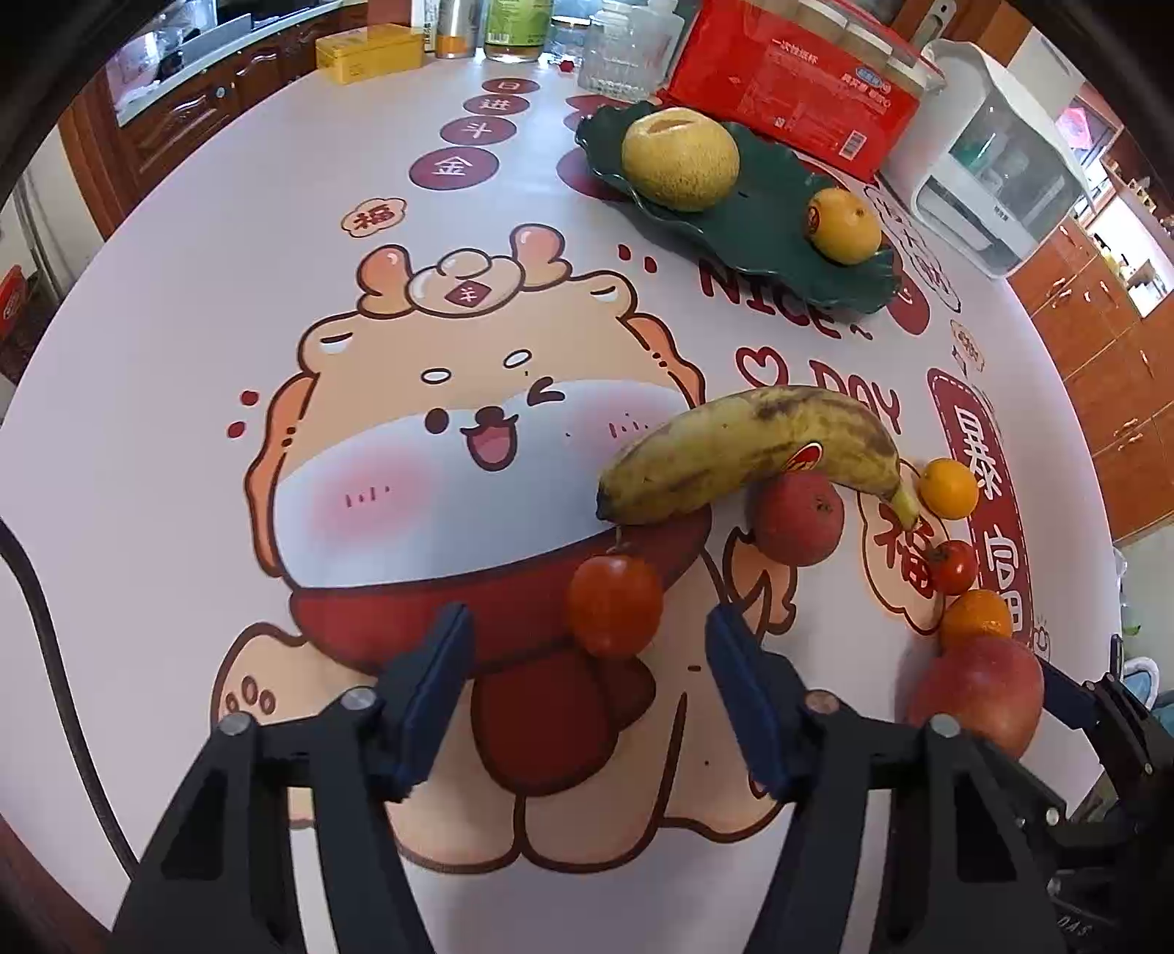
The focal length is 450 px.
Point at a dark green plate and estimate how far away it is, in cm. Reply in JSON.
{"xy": [752, 230], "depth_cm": 23.2}
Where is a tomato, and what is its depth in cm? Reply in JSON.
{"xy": [613, 594], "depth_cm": 11.9}
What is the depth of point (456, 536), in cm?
13.9
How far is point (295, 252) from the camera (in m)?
0.169
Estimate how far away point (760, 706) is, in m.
0.076
